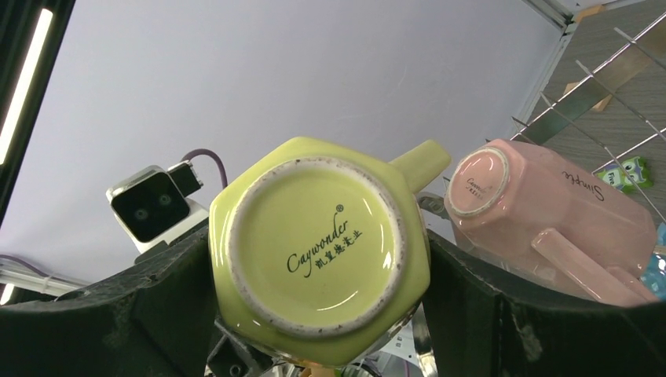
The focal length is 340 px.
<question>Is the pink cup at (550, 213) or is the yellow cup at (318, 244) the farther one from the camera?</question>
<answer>pink cup</answer>
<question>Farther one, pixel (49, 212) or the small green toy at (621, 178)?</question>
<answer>pixel (49, 212)</answer>
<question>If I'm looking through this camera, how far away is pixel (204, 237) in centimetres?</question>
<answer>12.0</answer>
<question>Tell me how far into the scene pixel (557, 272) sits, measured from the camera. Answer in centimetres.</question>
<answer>19.1</answer>
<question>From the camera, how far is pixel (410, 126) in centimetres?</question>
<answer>81.9</answer>
